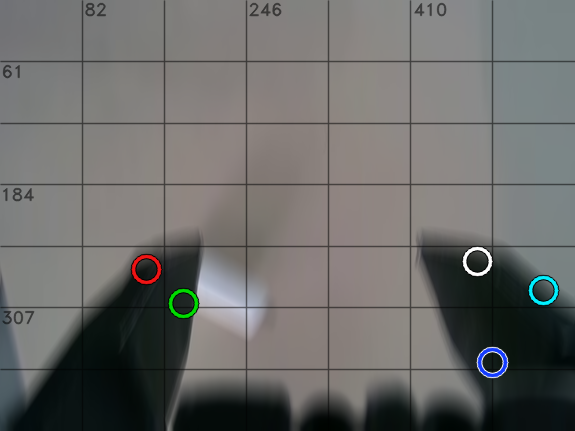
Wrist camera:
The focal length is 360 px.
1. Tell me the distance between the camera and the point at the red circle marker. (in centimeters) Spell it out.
seven centimetres
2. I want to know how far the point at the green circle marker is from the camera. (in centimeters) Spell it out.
nine centimetres
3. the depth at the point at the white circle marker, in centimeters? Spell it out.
eight centimetres
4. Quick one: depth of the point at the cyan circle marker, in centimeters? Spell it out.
seven centimetres
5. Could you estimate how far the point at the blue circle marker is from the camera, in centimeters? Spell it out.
seven centimetres
